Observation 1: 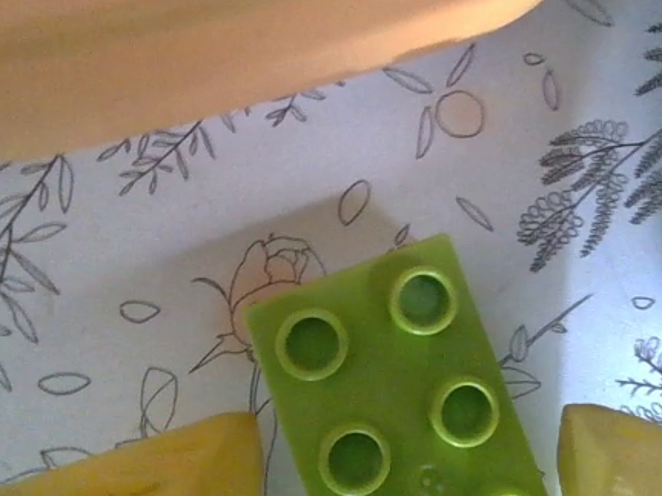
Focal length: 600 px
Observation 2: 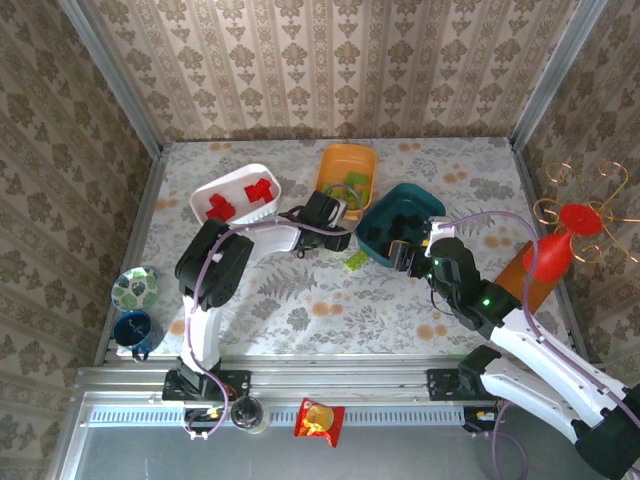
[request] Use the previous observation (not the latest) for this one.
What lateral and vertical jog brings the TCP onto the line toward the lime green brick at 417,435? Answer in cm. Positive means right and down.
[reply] [+0.1, -1.0]
